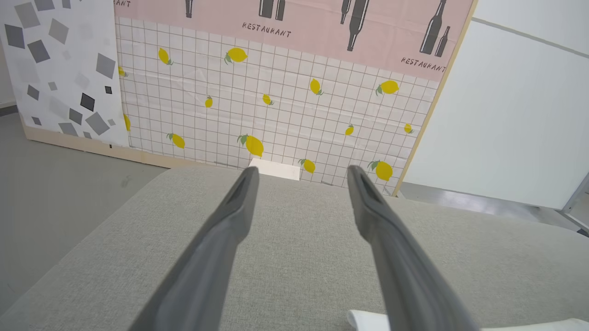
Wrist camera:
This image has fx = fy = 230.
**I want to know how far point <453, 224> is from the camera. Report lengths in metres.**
Roughly 0.434 metres.

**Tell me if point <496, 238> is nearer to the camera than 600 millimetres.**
Yes.

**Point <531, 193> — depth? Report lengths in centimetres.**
Roughly 116.9 centimetres.

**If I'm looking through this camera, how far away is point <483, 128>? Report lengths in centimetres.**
Roughly 104.0 centimetres.

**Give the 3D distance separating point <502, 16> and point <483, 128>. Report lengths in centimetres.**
Roughly 46.8 centimetres.

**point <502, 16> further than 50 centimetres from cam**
Yes.

